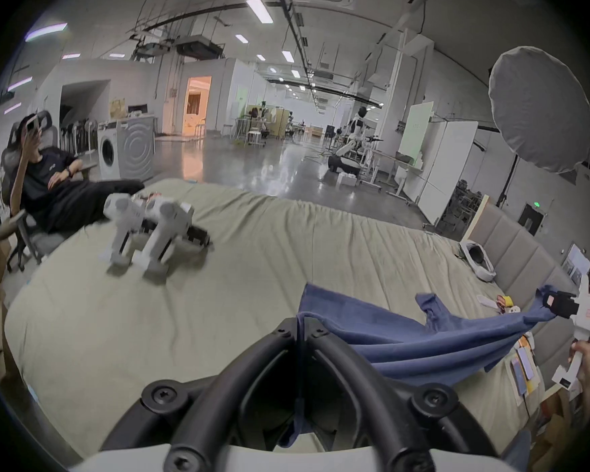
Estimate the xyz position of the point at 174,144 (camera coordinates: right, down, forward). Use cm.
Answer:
(-340.7, -258.0, 430.7)

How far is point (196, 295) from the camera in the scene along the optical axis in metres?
0.387

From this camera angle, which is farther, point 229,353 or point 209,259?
point 209,259

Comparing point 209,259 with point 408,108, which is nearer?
point 209,259

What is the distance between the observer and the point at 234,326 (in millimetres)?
348

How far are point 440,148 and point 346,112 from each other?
4163 millimetres

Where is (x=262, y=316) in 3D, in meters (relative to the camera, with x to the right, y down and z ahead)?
(-0.071, 0.172, 0.383)

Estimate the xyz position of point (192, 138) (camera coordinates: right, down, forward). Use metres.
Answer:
(-3.268, -3.071, 5.033)

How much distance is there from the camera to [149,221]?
0.463 metres

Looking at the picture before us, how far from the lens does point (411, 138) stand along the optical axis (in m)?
3.214

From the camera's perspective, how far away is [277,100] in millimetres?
5806

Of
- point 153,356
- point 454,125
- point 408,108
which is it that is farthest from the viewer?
point 408,108

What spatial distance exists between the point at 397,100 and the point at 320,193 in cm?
431.3

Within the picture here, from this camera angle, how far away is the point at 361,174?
4162 millimetres

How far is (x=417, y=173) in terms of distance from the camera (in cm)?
327.7

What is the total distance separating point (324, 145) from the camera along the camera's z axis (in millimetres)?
5749

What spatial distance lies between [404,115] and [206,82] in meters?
6.512

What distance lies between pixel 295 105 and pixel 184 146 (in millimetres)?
4027

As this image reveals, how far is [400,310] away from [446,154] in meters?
3.219

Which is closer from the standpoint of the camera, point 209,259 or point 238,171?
point 209,259

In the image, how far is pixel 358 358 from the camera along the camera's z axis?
0.208ft

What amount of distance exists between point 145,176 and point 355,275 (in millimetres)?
2611

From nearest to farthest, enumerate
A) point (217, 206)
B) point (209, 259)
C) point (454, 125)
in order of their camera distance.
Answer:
point (209, 259) < point (217, 206) < point (454, 125)
